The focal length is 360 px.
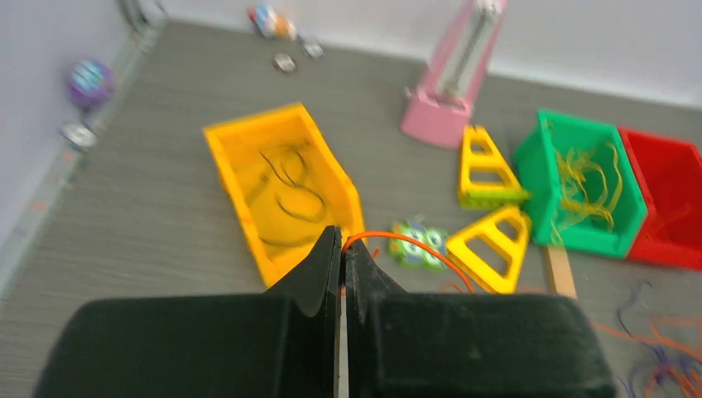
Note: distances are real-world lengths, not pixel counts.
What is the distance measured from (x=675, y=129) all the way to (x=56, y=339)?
0.967 metres

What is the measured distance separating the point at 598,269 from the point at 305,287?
1.694 ft

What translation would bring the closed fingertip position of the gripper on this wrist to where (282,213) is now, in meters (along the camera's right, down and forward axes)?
(-0.081, -0.002, 0.290)

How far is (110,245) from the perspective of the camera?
39.1 cm

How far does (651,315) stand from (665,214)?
162 millimetres

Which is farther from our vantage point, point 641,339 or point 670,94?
point 670,94

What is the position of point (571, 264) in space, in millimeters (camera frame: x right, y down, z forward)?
(291, 84, 468)

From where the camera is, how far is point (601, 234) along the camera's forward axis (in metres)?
0.444

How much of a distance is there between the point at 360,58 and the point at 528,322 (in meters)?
0.637

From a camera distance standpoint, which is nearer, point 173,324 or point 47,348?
point 173,324

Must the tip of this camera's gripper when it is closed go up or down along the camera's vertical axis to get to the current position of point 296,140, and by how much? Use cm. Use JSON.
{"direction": "up", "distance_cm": 9.3}

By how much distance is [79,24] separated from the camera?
49.6 cm

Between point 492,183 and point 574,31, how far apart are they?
0.328m

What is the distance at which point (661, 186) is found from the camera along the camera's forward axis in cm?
53.0

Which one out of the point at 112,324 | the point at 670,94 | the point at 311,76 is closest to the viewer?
the point at 112,324

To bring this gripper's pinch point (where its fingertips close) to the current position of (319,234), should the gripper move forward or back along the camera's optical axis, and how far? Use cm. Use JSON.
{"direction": "forward", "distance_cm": 28.4}

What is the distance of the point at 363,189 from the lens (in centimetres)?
47.9

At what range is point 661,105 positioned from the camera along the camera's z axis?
0.682 m

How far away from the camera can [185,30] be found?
589 millimetres

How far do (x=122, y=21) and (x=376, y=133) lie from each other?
1.534ft

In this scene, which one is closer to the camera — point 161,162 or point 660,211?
point 161,162

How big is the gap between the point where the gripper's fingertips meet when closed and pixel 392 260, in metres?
0.293

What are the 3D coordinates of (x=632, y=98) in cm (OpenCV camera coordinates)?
(54.2, -19.6, 68.1)

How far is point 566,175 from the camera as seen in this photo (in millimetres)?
506

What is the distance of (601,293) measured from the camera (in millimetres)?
452

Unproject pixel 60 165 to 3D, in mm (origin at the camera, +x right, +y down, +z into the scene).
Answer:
(-364, -43, 444)

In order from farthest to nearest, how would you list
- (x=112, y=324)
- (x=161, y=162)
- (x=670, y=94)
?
(x=670, y=94) → (x=161, y=162) → (x=112, y=324)
